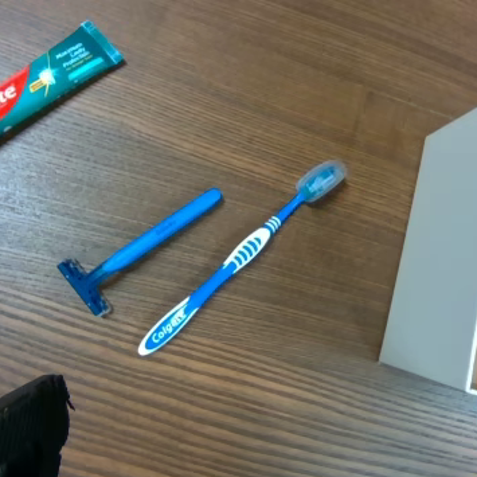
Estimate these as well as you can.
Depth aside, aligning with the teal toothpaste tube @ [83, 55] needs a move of 5.1 inches to the left and 2.3 inches up.
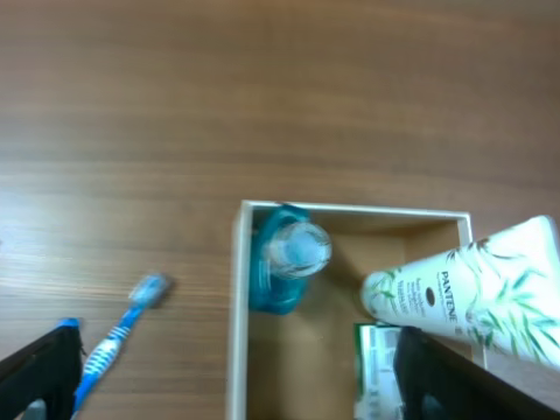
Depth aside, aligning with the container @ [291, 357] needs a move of 1.9 inches to the right and 8.4 inches down.
